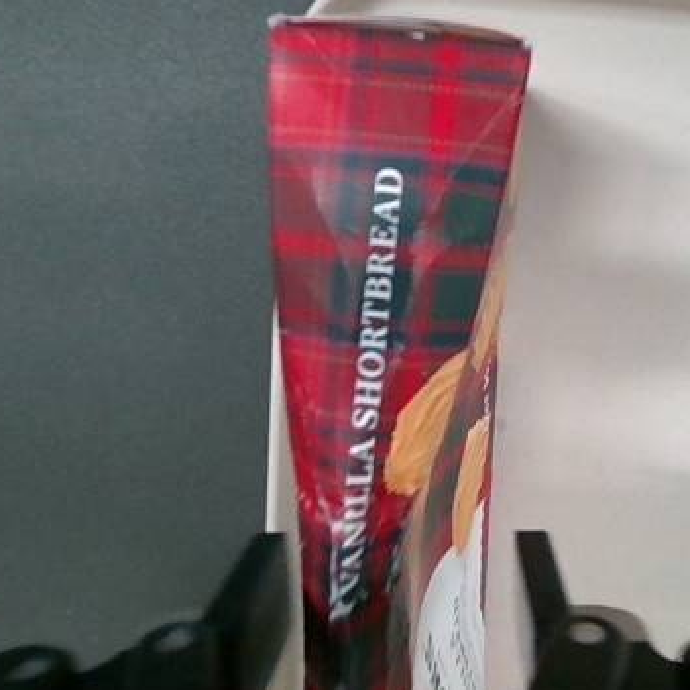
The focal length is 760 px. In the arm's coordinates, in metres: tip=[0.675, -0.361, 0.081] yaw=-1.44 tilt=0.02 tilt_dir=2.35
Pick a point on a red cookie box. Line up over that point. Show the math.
Red cookie box: pixel (396, 370)
Going straight down, the gripper lands at: (393, 562)
Gap right in the picture ≈ 0.005 m
Gap up in the picture ≈ 0.052 m
Picture right, in the arm's axes = (cos(yaw), sin(yaw)) = (cos(-1.44), sin(-1.44)) = (0.130, -0.991)
Picture up, in the arm's axes = (-sin(yaw), cos(yaw)) = (0.991, 0.130)
Move = gap right × picture right + gap up × picture up = 0.005 × (0.130, -0.991) + 0.052 × (0.991, 0.130) = (0.052, 0.002) m
Target = tip + move = (0.675, -0.361) + (0.052, 0.002) = (0.727, -0.359) m
Length of the move = √(0.052² + 0.002²) = 0.052 m
Lined up before moving (within 0.02 m)? 0.052 ≥ 0.02, so no
